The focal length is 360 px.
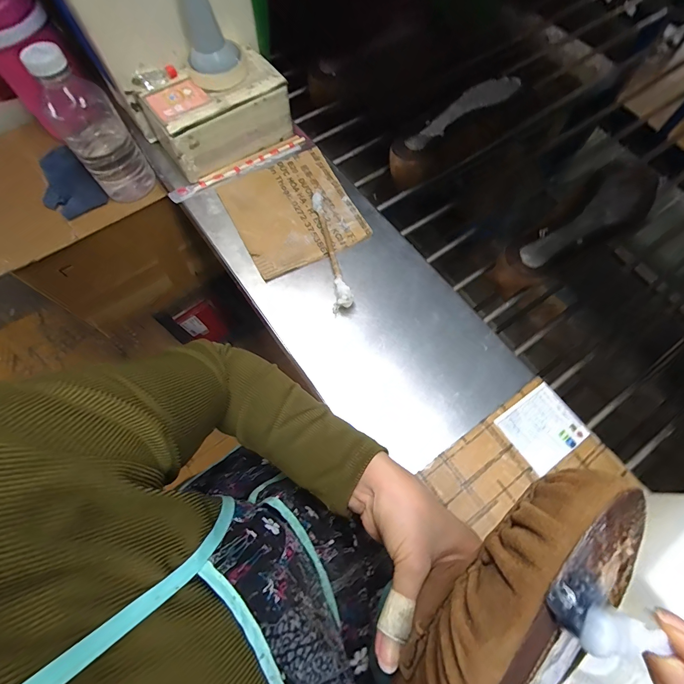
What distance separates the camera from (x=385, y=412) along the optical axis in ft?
1.455

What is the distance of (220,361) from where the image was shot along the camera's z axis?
348mm

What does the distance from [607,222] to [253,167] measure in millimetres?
543

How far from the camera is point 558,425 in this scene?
42.8 cm

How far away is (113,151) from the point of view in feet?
1.973

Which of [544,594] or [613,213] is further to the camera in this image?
[613,213]

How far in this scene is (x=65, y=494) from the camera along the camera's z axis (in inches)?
5.50

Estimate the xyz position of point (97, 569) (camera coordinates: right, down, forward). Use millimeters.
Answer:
(-97, 91, 144)

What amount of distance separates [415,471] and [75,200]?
734 mm

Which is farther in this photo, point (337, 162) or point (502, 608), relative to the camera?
point (337, 162)

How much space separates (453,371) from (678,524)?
0.784 ft

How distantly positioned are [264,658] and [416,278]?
1.438 feet

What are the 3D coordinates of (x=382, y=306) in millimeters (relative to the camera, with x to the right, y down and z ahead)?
(55, -49, 494)

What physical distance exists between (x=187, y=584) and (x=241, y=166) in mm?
584

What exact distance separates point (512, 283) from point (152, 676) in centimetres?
54.6

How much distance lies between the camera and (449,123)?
0.607m

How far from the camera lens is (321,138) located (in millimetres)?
679

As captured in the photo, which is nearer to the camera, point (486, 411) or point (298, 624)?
point (298, 624)

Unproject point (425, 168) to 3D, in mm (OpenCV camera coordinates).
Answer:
(142, -295, 613)

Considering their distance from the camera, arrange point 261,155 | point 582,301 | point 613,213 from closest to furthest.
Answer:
point 613,213, point 261,155, point 582,301

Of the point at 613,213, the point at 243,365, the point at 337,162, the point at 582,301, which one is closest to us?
the point at 243,365

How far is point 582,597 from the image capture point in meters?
0.133

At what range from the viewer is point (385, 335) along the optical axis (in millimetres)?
479
